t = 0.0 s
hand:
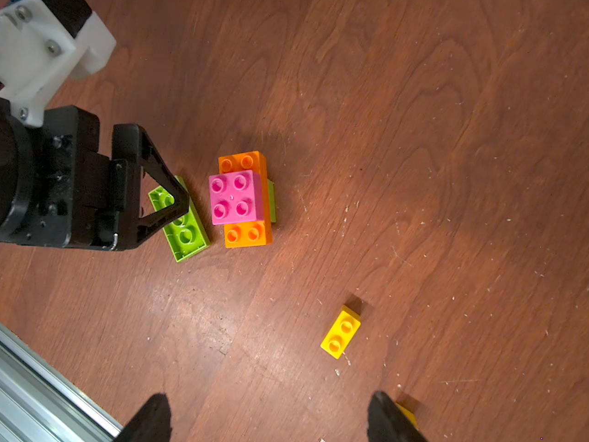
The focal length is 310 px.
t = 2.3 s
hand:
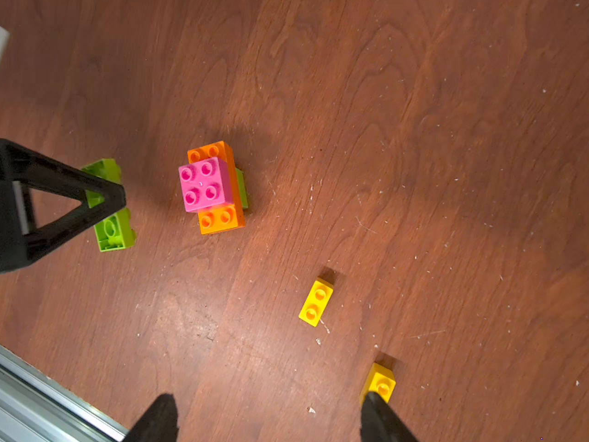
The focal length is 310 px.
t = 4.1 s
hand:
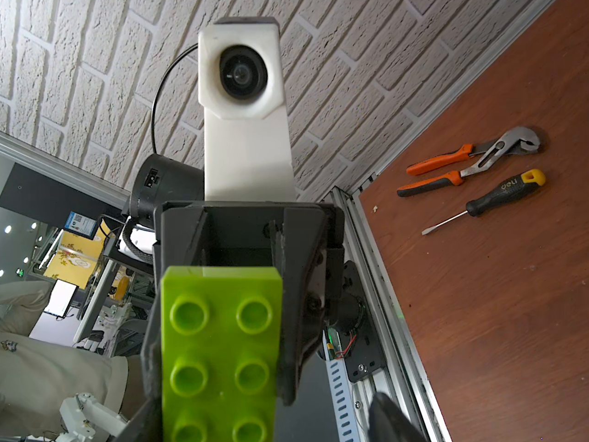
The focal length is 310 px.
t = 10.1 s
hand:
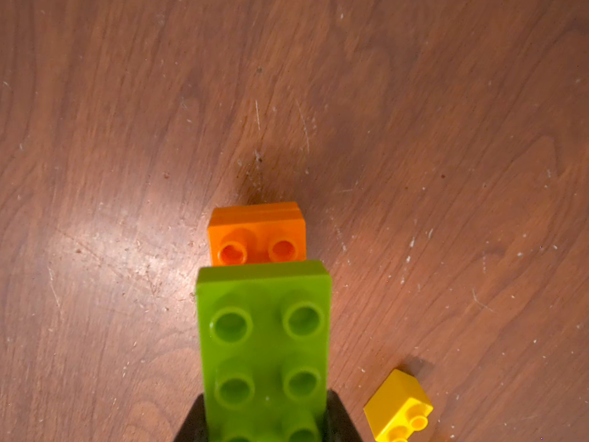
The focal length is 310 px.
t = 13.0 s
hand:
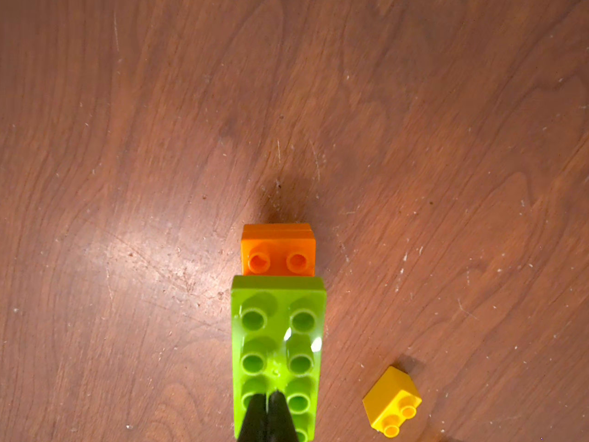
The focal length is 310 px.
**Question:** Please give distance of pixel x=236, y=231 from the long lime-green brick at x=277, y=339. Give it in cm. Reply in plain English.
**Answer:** I get 7.2 centimeters.

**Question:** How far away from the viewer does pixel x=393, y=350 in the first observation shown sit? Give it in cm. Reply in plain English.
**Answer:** The depth is 23.8 centimeters.

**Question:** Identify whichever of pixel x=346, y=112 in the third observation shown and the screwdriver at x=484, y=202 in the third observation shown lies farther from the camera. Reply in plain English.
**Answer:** Probably pixel x=346, y=112 in the third observation shown.

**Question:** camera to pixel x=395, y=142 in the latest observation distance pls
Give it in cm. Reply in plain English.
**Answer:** I'd say 16.3 centimeters.

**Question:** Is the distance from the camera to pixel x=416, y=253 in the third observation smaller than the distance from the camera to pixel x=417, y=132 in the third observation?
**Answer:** yes

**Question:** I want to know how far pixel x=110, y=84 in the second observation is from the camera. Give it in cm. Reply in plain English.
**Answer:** Roughly 29.8 centimeters.

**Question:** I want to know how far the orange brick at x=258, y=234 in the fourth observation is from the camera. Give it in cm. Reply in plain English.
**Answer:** Roughly 10.3 centimeters from the viewpoint.

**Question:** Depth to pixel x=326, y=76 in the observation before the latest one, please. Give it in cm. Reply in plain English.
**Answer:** It's 12.6 centimeters away.

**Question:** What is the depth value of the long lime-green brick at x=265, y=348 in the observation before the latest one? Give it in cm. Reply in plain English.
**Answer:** Roughly 7.5 centimeters.

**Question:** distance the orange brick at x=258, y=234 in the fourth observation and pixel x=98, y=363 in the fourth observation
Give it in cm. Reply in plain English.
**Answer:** Just about 12.2 centimeters.

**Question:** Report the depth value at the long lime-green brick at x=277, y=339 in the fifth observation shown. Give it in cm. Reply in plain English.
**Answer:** Roughly 11.1 centimeters.

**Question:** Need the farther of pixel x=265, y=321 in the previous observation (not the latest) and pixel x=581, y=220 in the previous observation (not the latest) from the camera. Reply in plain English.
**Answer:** Pixel x=581, y=220 in the previous observation (not the latest) sits farther back.

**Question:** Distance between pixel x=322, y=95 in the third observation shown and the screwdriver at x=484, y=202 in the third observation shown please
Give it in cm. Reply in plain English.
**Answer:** About 34.3 centimeters, straight-line.

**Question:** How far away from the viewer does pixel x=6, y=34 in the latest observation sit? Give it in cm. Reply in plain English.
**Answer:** Estimated at 13.6 centimeters.

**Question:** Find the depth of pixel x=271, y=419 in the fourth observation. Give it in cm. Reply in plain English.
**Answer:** Looks like 7.9 centimeters.

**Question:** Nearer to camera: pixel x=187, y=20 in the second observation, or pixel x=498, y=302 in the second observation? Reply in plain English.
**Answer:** Closer: pixel x=498, y=302 in the second observation

